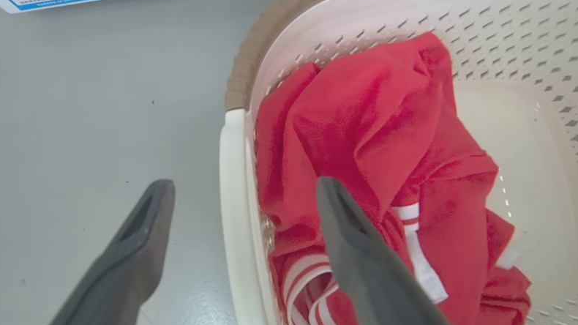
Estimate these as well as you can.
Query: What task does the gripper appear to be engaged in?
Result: Handling laundry at a basket
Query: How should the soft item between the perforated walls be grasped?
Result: Pinch a raised fold gently and lift slowly
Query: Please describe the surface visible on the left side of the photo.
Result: It is a plain, smooth grey surface with a few small dark specks.
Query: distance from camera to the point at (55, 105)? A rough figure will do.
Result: 27 centimetres.
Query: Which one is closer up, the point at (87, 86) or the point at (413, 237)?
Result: The point at (413, 237).
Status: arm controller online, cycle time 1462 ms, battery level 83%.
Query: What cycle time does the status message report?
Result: The reported cycle time is 1462 ms.
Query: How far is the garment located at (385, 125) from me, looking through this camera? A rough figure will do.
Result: 20 centimetres.
